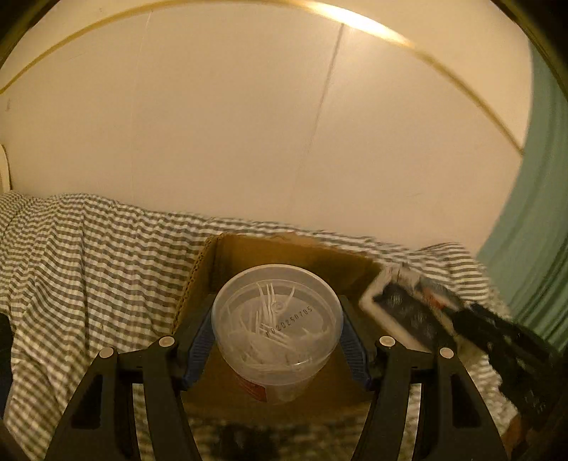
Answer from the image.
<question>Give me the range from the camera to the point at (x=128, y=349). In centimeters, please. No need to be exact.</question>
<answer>About 26 cm from the camera.</answer>
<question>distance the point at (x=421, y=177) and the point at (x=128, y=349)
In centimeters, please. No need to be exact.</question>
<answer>Around 65 cm.</answer>
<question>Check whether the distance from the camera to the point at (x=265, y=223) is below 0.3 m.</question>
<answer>No</answer>
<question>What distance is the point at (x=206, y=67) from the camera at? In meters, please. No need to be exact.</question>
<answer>I'd estimate 0.25 m.</answer>
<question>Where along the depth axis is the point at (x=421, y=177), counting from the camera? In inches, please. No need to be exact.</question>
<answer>Estimated at 15 in.</answer>
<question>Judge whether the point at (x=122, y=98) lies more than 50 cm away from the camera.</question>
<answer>No</answer>
